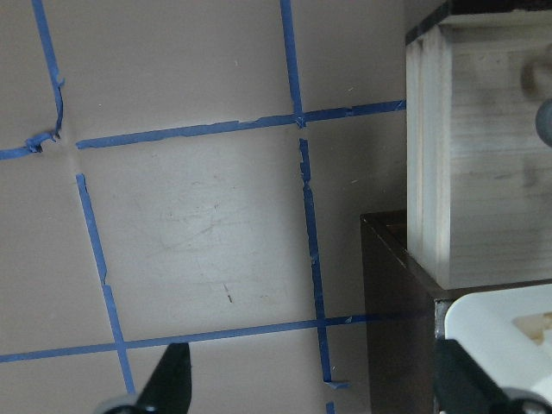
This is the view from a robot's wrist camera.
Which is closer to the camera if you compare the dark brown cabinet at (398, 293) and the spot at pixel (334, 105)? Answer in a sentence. The closer one is the dark brown cabinet at (398, 293).
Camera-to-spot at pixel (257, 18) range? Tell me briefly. Close to 39.4 centimetres.
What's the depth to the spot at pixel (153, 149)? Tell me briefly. Roughly 42.4 centimetres from the viewpoint.
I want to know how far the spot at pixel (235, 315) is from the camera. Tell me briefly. 47.0 centimetres from the camera.
